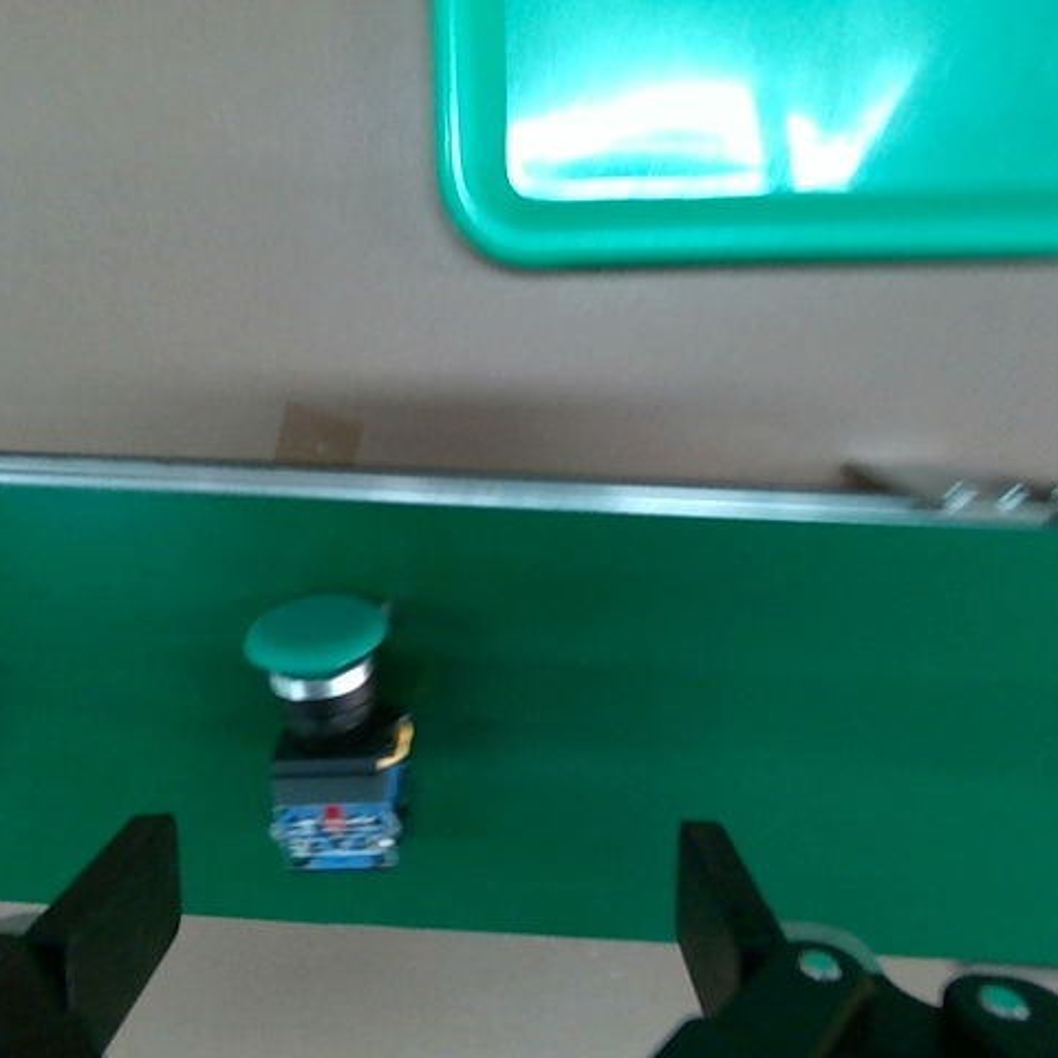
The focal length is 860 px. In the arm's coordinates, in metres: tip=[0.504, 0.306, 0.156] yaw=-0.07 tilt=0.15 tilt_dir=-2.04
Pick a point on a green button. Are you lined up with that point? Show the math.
Green button: at (314, 638)
Where the gripper would land: (470, 657)
Error right in the picture: about -0.042 m
Error up in the picture: about 0.012 m
Picture right, in the arm's axes = (cos(yaw), sin(yaw)) = (cos(-0.07), sin(-0.07)) = (0.998, -0.070)
Picture up, in the arm's axes = (-sin(yaw), cos(yaw)) = (0.070, 0.998)
Move = error right * picture right + error up * picture up = -0.042 * (0.998, -0.070) + 0.012 * (0.070, 0.998) = (-0.041, 0.015) m
Target = tip + move = (0.504, 0.306) + (-0.041, 0.015) = (0.463, 0.321) m
Length of the move = sqrt((-0.041)^2 + 0.015^2) = 0.044 m
Lined up (within 0.02 m)? 0.044 >= 0.02, so no
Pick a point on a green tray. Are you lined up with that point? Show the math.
Green tray: at (616, 131)
Where the gripper would land: (470, 657)
Error right in the picture: about 0.045 m
Error up in the picture: about 0.155 m
Picture right, in the arm's axes = (cos(yaw), sin(yaw)) = (cos(-0.07), sin(-0.07)) = (0.998, -0.070)
Picture up, in the arm's axes = (-sin(yaw), cos(yaw)) = (0.070, 0.998)
Move = error right * picture right + error up * picture up = 0.045 * (0.998, -0.070) + 0.155 * (0.070, 0.998) = (0.056, 0.152) m
Target = tip + move = (0.504, 0.306) + (0.056, 0.152) = (0.560, 0.458) m
Length of the move = sqrt(0.056^2 + 0.152^2) = 0.162 m
Lined up (within 0.02 m)? 0.162 >= 0.02, so no
